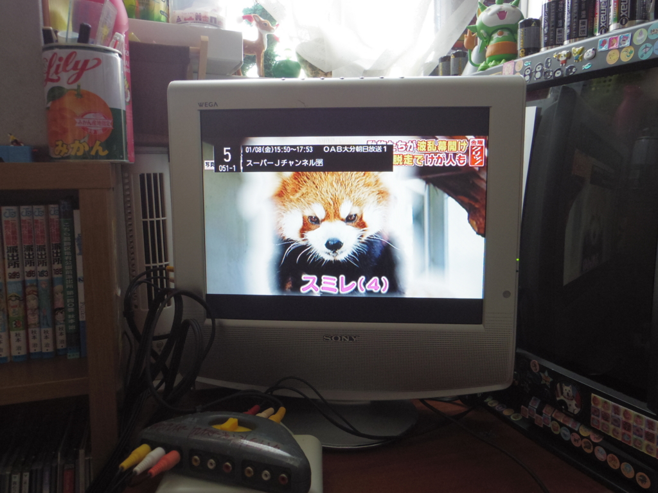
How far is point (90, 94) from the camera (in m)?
0.501
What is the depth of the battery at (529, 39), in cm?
64.0
